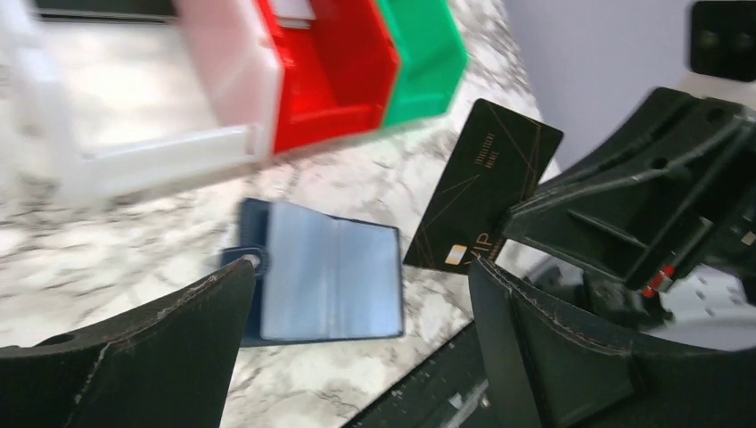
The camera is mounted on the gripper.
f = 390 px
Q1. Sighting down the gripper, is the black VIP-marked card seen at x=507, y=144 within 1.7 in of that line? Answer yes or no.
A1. No.

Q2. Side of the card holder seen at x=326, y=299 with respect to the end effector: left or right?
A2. left

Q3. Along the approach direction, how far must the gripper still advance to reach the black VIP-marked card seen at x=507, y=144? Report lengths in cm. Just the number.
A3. 5.5

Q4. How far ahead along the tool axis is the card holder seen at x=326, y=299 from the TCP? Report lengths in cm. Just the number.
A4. 6.2

